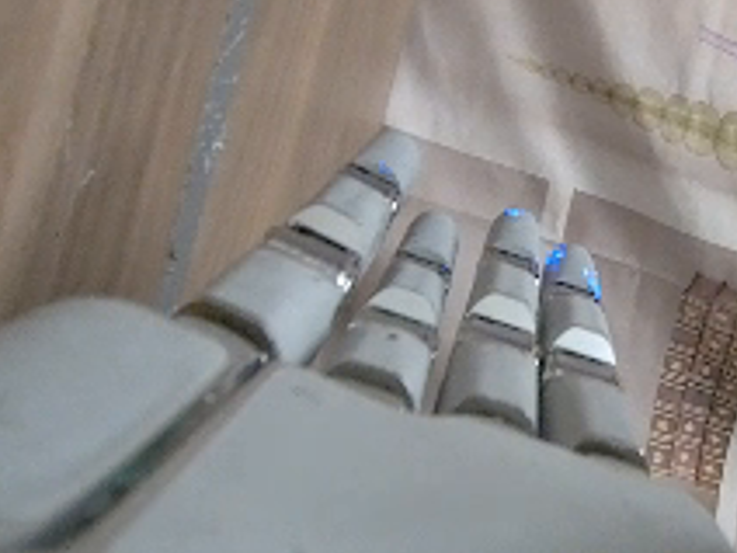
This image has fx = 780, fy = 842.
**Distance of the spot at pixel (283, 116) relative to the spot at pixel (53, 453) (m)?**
0.259 metres

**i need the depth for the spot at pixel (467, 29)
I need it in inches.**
19.4 inches

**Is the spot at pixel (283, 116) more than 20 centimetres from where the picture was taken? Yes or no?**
yes

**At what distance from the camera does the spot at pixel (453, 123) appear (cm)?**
50.2 centimetres

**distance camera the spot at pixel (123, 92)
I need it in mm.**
207 millimetres

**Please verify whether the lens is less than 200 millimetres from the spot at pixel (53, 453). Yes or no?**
yes

